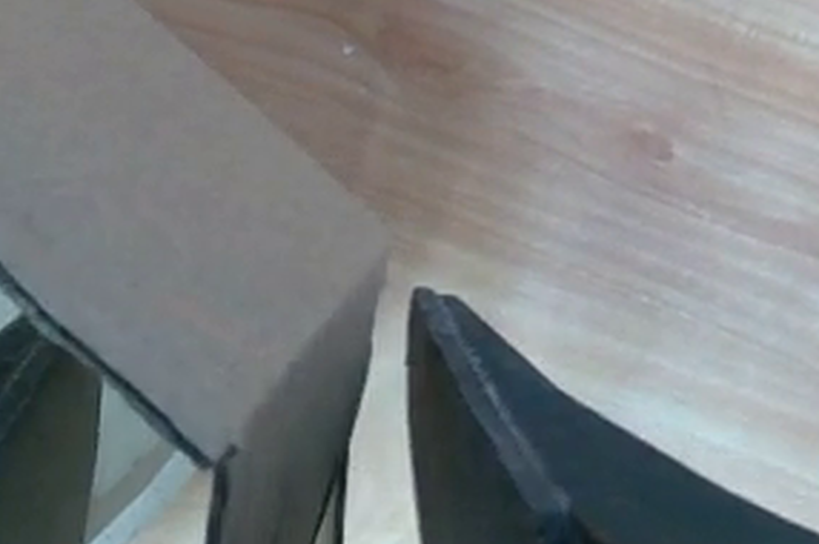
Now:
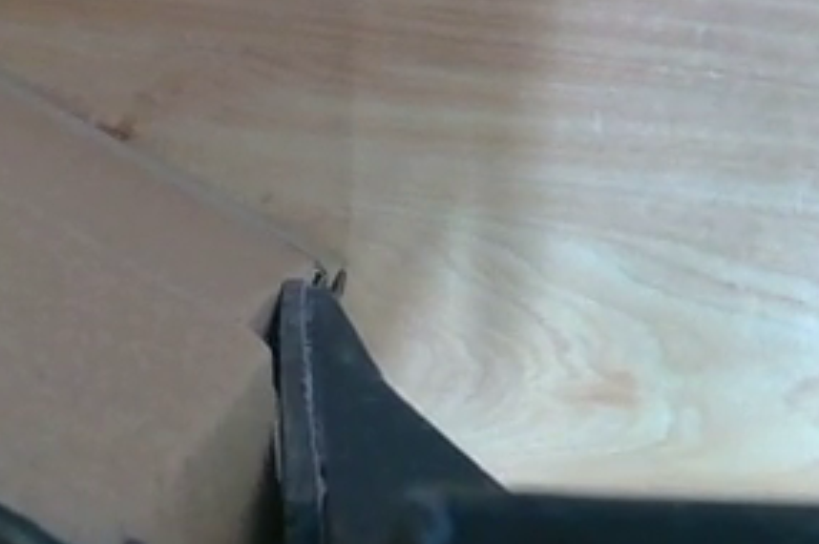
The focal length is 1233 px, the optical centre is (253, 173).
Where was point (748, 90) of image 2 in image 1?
[710, 335]
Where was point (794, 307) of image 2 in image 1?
hidden
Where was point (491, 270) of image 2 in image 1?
hidden
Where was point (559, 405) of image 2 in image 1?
out of view
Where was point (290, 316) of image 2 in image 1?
on the gripper
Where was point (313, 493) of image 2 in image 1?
on the gripper
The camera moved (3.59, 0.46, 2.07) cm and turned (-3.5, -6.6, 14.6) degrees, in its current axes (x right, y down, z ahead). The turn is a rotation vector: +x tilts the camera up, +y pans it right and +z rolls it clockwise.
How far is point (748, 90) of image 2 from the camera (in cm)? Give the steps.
In image 1: (710, 335)
Lens distortion: small
With the camera's turn undone = (710, 335) rotated by (3.5, 6.6, -14.6) degrees = (895, 121)
Parallax in x = 895 - 748 = 147 px
Pixels from centre = 895 - 253 = 642 px
Depth = (focal length * move right - pixels from centre * move ahead) / parallax = (1233 * 3.59 - 642 * 2.07) / 147 = (4426.47 - 1328.94) / 147 = 3097.53 / 147 = 21.1 cm
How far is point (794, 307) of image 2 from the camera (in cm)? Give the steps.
In image 1: hidden, so can't triangulate
Depth ≈ 21.8 cm
